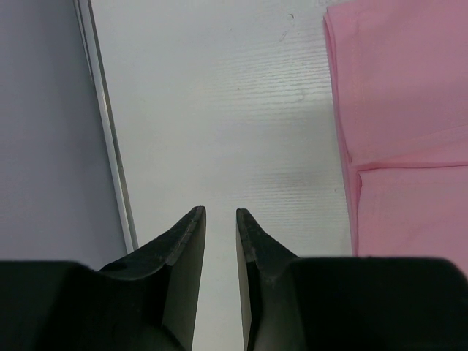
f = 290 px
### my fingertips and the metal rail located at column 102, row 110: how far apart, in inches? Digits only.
9.5

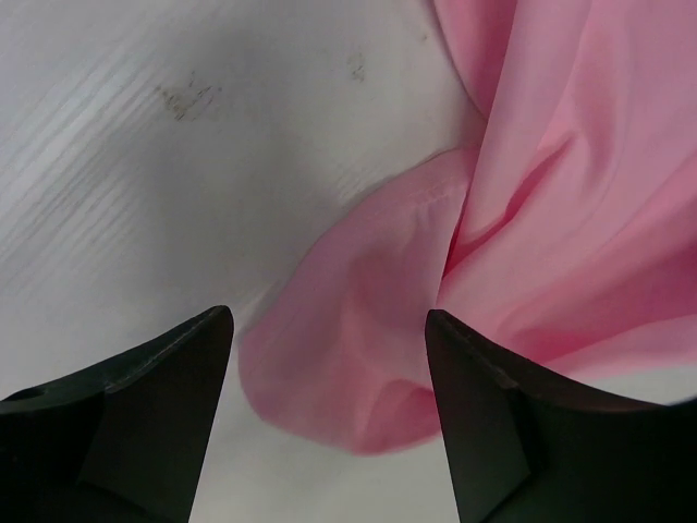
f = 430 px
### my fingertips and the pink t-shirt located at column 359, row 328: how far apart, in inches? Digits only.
1.3

